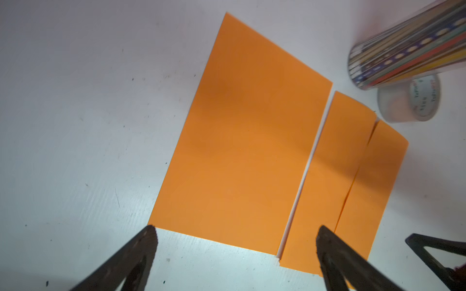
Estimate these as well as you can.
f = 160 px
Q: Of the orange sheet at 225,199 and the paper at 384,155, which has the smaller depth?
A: The orange sheet.
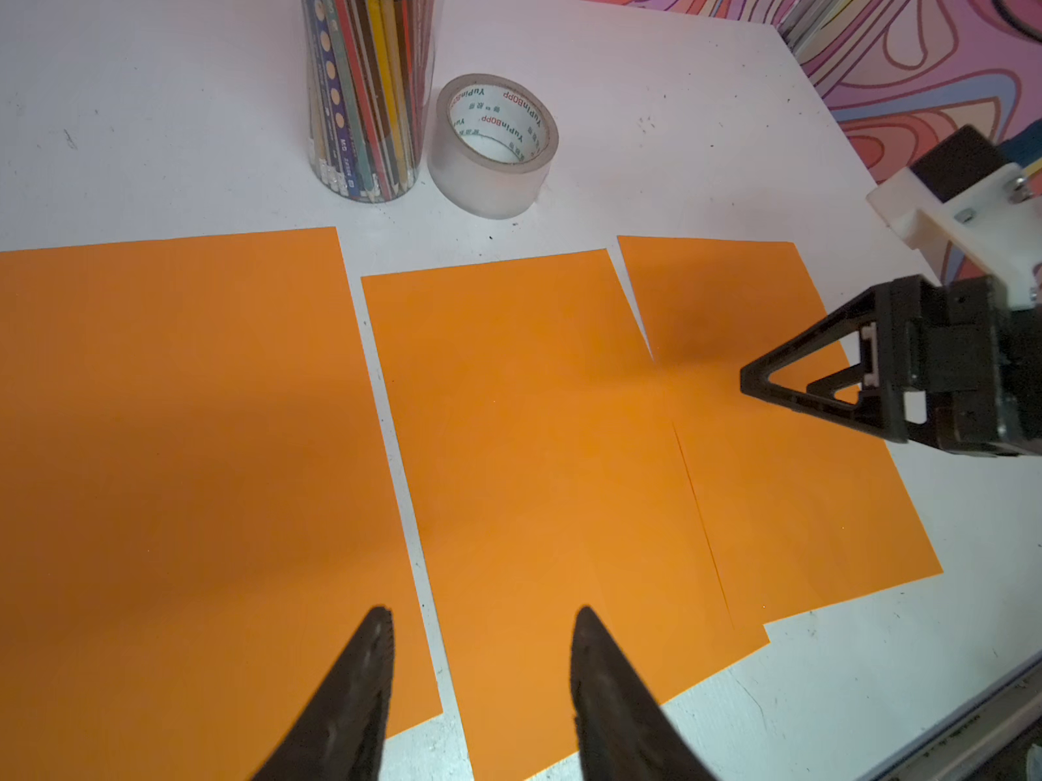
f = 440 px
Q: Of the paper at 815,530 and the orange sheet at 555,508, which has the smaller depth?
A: The orange sheet.
